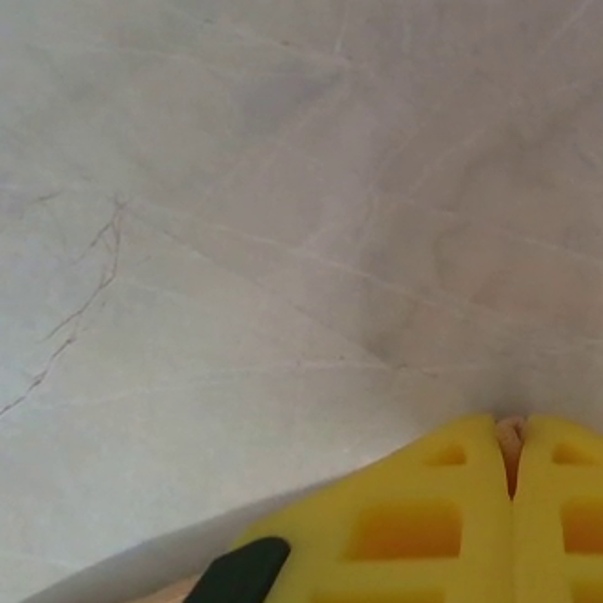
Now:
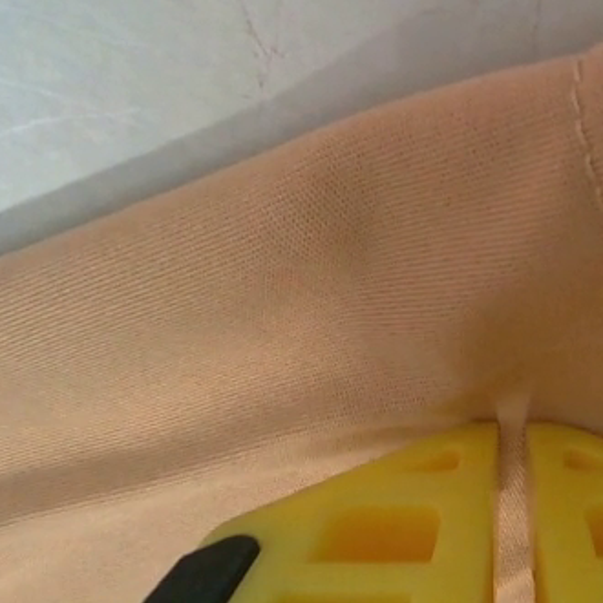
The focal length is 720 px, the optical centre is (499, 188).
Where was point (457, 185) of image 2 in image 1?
out of view
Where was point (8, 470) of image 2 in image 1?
out of view
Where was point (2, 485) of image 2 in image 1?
out of view
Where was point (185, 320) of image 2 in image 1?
out of view
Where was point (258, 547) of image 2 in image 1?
on the gripper
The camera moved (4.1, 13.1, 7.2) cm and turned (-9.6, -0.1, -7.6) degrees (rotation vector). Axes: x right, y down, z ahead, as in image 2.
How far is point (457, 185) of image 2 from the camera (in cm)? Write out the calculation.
Same point in image 1: out of view, so can't triangulate
Depth by eye ≈ 7.4 cm
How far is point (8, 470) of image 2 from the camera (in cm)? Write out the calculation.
Same point in image 1: out of view, so can't triangulate
Depth by eye ≈ 10.2 cm
